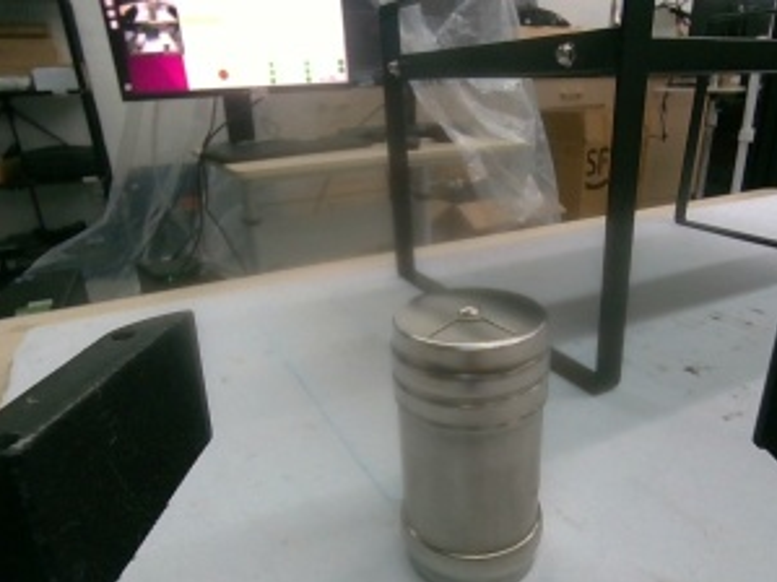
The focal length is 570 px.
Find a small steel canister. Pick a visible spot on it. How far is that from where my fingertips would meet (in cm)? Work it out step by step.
Where the fingertips would meet: pixel (472, 350), depth: about 11.4 cm
Small steel canister: pixel (469, 437), depth: about 14.1 cm
Ahead = object depth - fingertip depth = 14.1 - 11.4 = 2.7 cm
Right of the fingertips: about 0.2 cm
Down from the fingertips: about 2.4 cm
Total distance = sqrt(ahead^2 + right^2 + down^2) = sqrt(2.7^2 + 0.2^2 + 2.4^2) = 3.6 cm
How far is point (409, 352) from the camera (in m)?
0.14
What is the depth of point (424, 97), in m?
1.47
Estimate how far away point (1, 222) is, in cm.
255.1
